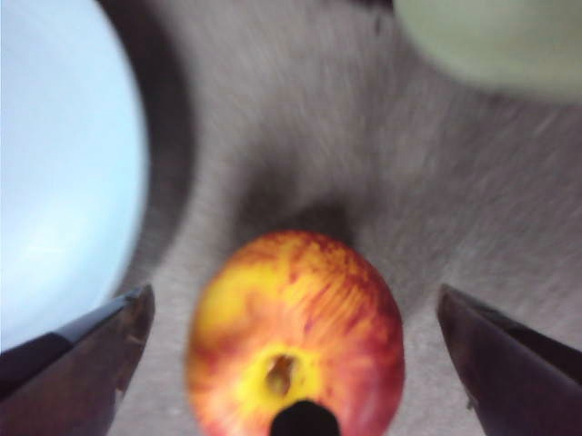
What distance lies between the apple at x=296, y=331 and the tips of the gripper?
25 mm from the fingertips.

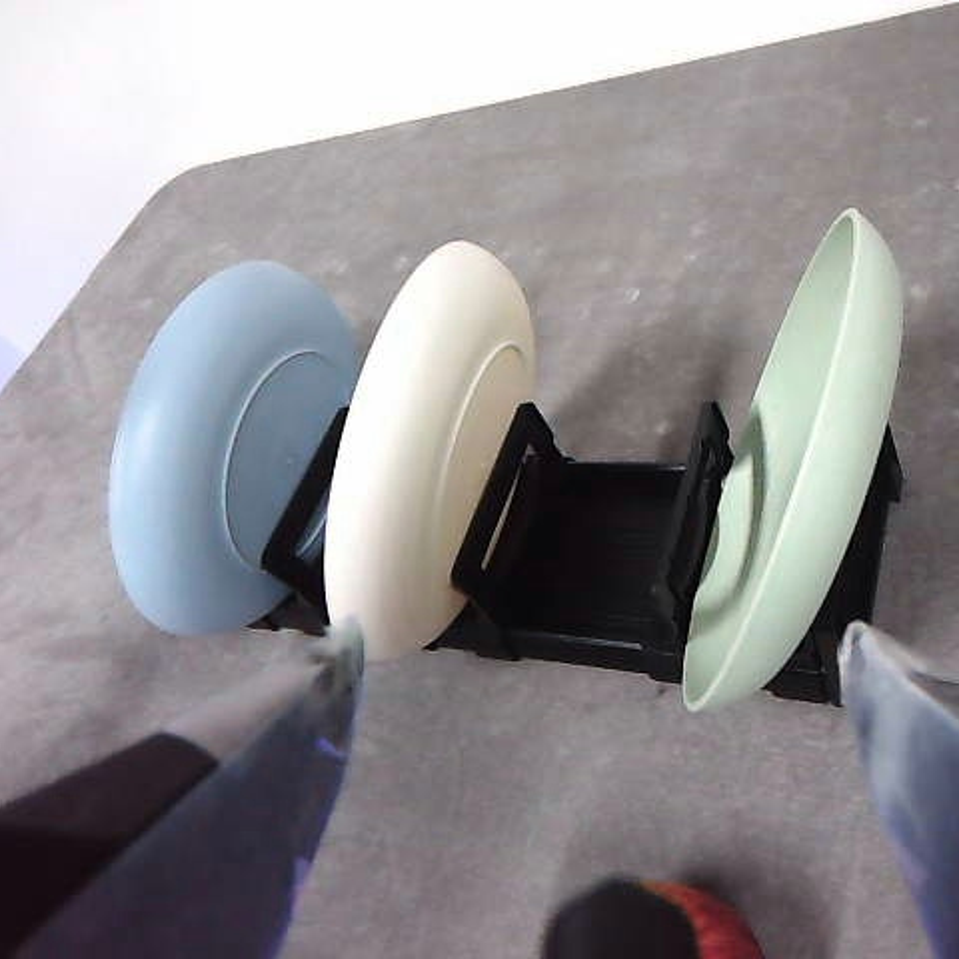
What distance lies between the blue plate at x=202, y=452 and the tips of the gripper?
343 mm from the fingertips.

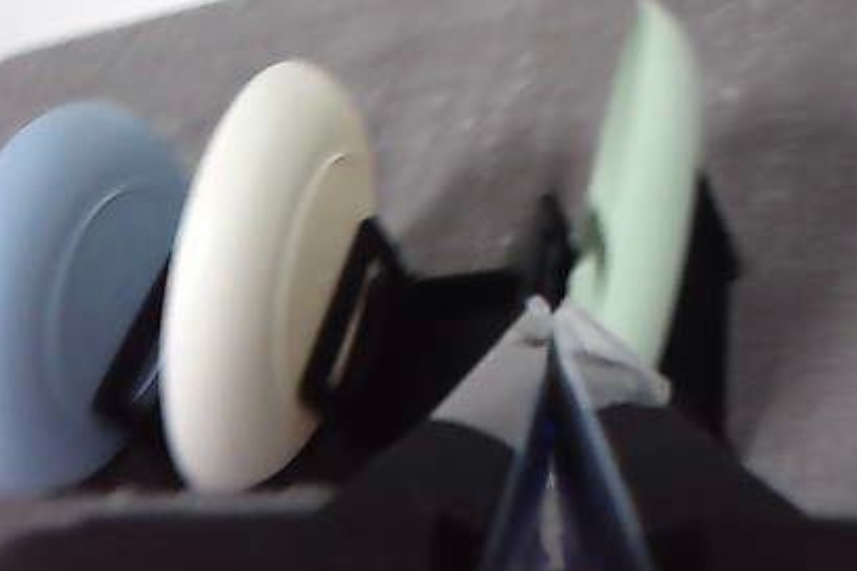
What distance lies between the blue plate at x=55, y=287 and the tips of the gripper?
389 mm from the fingertips.

